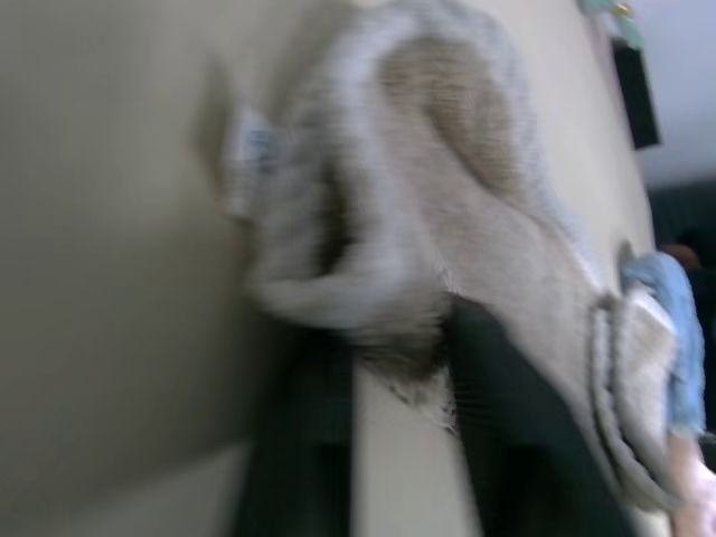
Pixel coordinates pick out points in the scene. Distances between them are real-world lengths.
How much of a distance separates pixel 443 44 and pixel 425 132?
22mm

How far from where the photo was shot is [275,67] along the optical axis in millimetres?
83

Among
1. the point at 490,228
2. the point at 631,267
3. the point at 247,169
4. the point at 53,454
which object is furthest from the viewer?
the point at 631,267

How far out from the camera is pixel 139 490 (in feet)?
0.203

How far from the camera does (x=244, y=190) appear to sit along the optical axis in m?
0.076

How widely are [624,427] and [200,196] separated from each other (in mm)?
206

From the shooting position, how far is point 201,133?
73 mm

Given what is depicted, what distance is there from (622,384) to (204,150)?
212 mm

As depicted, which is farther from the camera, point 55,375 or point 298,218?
point 298,218

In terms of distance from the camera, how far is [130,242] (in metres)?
0.064

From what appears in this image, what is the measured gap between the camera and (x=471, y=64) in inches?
4.60

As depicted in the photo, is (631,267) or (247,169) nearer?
(247,169)

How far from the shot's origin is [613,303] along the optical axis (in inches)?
9.30

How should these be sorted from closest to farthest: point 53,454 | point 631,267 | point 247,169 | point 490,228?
point 53,454 < point 247,169 < point 490,228 < point 631,267

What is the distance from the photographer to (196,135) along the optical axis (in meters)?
0.073

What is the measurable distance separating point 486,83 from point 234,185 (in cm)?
8.3

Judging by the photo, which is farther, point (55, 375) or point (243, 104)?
point (243, 104)

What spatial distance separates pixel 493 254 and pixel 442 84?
54 millimetres

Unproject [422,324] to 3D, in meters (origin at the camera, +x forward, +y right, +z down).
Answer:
(0.079, 0.011, 0.010)

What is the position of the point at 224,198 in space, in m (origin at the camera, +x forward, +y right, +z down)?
(0.074, -0.022, -0.012)

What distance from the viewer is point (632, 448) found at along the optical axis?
0.188 meters

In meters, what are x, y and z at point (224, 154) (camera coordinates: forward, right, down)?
(0.076, -0.023, -0.020)
